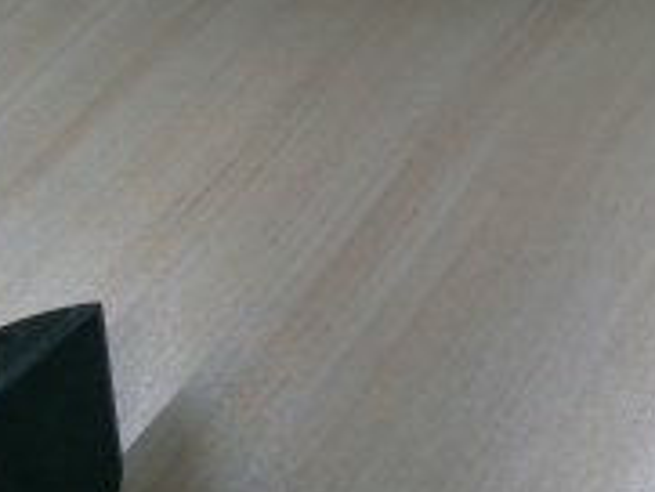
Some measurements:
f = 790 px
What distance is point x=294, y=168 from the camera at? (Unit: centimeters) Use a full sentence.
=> From where the picture was taken, point x=294, y=168 is about 11.9 centimeters away.
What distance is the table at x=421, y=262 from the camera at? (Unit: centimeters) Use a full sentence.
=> From where the picture was taken, the table at x=421, y=262 is about 10.9 centimeters away.
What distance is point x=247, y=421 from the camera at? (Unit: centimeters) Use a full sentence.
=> From where the picture was taken, point x=247, y=421 is about 10.0 centimeters away.
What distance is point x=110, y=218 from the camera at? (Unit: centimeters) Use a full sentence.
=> From where the picture was taken, point x=110, y=218 is about 11.7 centimeters away.
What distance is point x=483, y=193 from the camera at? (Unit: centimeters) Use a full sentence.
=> From where the picture was taken, point x=483, y=193 is about 11.3 centimeters away.
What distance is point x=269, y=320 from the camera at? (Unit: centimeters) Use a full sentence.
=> From where the picture was taken, point x=269, y=320 is about 10.7 centimeters away.
